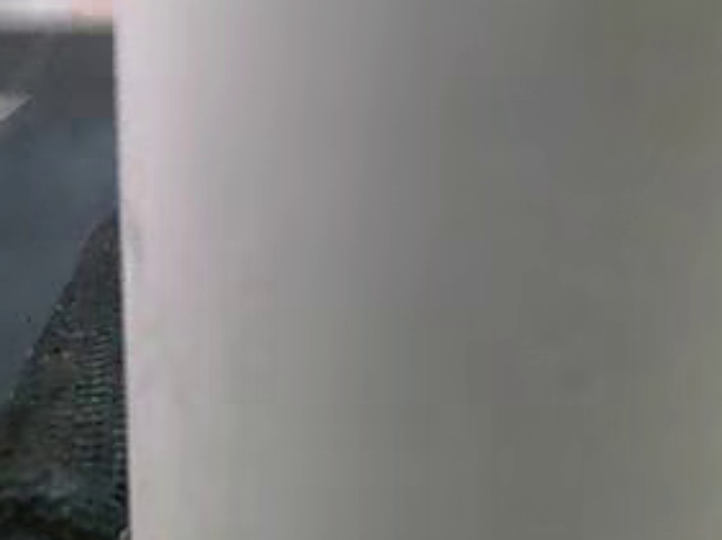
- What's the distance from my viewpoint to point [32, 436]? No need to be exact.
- 7 cm
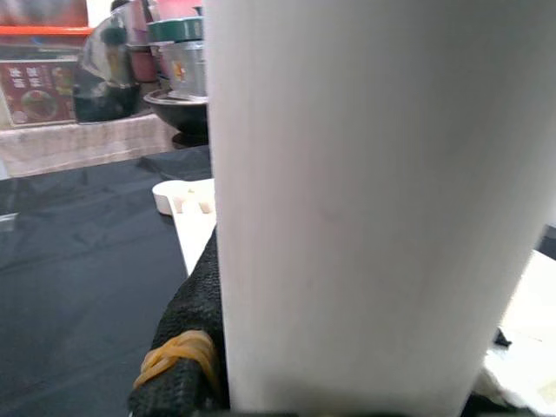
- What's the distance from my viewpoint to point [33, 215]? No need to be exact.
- 51 cm
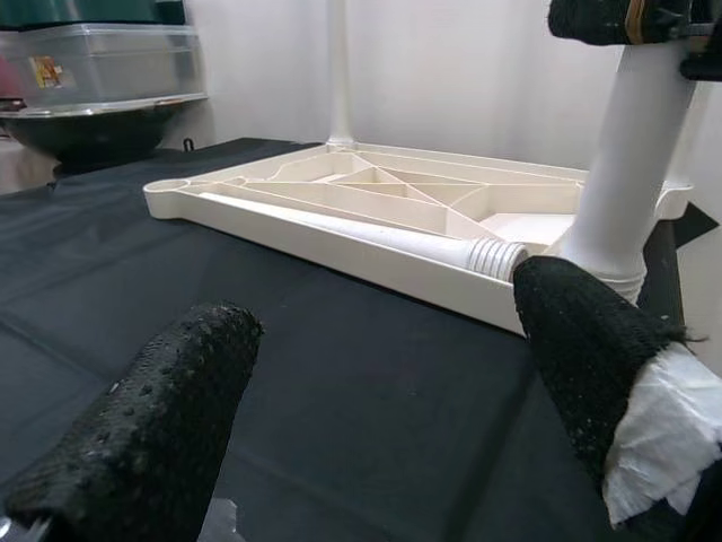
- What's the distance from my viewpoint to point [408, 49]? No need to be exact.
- 76 cm
